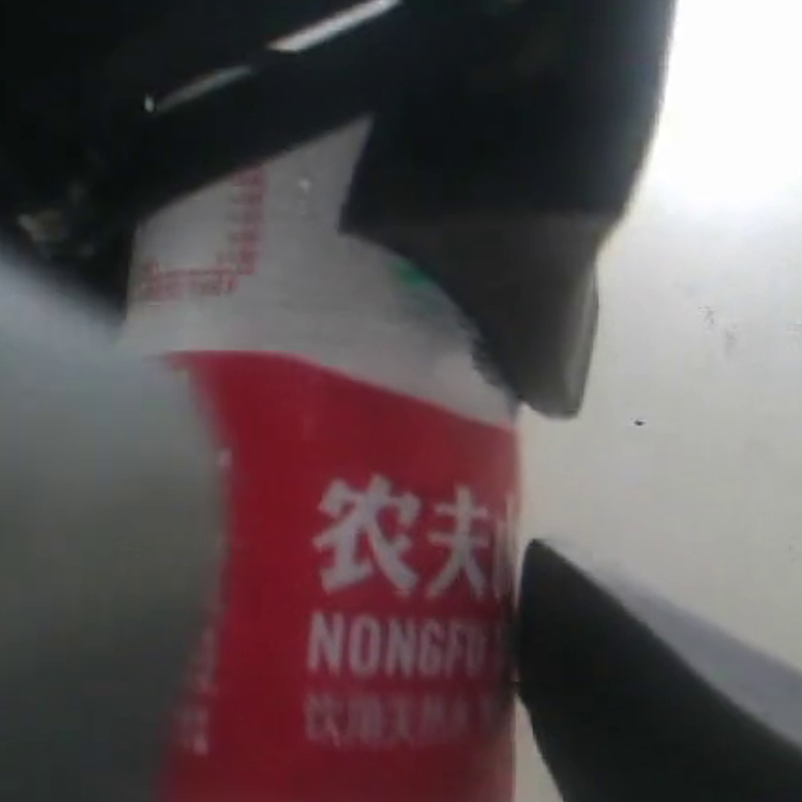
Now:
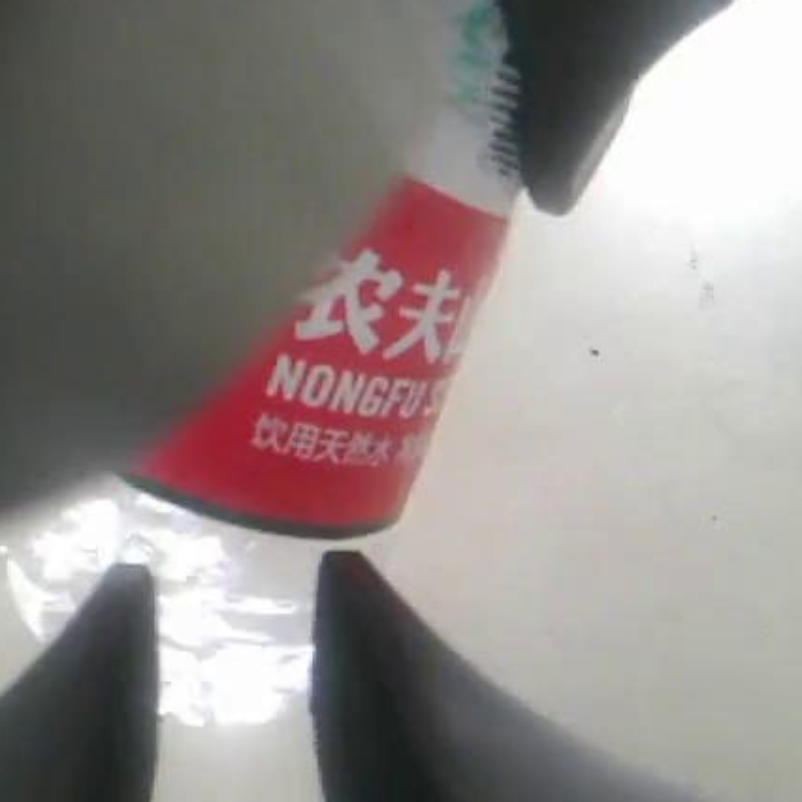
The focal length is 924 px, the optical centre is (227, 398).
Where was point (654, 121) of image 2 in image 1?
[640, 214]
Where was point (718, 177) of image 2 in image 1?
[713, 248]
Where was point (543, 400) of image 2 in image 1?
[607, 494]
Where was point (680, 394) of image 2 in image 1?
[734, 455]
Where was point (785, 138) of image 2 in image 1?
[765, 195]
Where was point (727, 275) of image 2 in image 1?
[747, 334]
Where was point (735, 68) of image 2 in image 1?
[701, 148]
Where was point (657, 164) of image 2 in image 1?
[654, 251]
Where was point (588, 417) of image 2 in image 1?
[654, 499]
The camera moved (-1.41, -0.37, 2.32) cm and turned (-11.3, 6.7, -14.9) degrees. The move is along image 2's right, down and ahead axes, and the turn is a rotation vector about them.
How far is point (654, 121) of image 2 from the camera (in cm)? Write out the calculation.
Same point in image 1: (640, 214)
Lens distortion: small
Corrected for the turn = (640, 214) rotated by (11.3, -6.7, 14.9) degrees = (590, 132)
Shift in x = 590 − 654 = -64 px
Pixels from centre = 590 − 227 = 363 px
Depth = (focal length × move right − pixels from centre × move ahead) / shift = (924 × (-1.41) − 363 × 2.32) / (-64) = (-1302.84 − 842.16) / (-64) = -2145 / (-64) = 33.5 cm
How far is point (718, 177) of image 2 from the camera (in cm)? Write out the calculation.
Same point in image 1: (713, 248)
Lens distortion: small
Corrected for the turn = (713, 248) rotated by (11.3, -6.7, 14.9) degrees = (643, 186)
Shift in x = 643 − 718 = -75 px
Pixels from centre = 643 − 227 = 416 px
Depth = (focal length × move right − pixels from centre × move ahead) / shift = (924 × (-1.41) − 416 × 2.32) / (-75) = (-1302.84 − 965.12) / (-75) = -2267.96 / (-75) = 30.2 cm
